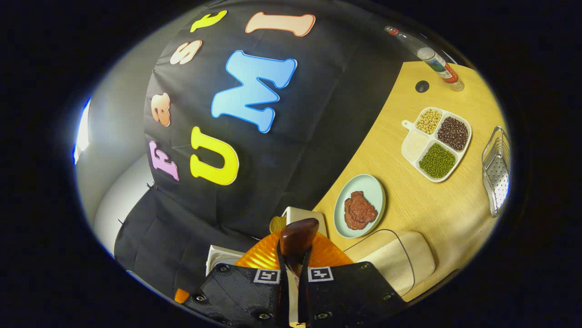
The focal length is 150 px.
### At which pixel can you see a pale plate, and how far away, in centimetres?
<377, 191>, 31.3 cm

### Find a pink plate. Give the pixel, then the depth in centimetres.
I don't see a pink plate.

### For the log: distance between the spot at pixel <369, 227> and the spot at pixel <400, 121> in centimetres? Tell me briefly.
32.5 cm or so.

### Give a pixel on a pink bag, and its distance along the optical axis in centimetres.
The camera can't see the pink bag from here.

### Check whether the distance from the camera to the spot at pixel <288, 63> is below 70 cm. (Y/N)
Y

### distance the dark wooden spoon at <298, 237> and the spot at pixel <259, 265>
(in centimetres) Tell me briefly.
3.5 cm

